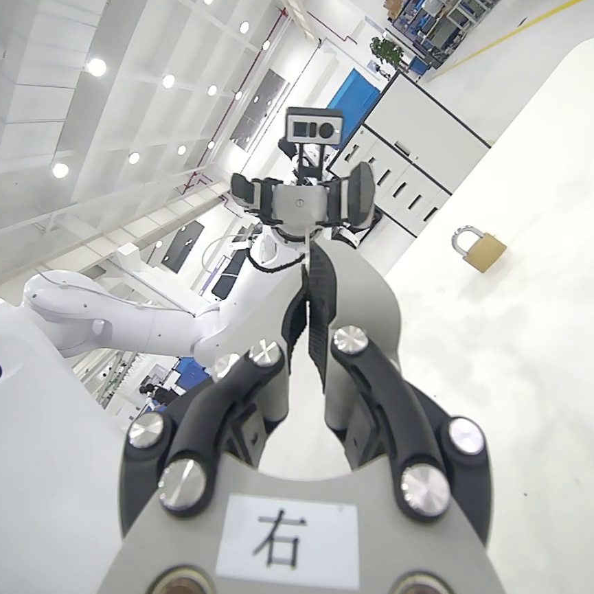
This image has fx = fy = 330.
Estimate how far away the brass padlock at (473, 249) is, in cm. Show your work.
Physical span ≈ 4.1 cm
Edge pixels: (465, 260), (485, 233)
Span in the image = √((485 - 465)² + (260 - 233)²) = 34 px
Depth = focal length · physical span / span in the image = 330 · 4.1 / 34 = 39.8 cm
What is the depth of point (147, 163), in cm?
502.8
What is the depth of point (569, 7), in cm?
241.2
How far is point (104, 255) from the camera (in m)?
4.67
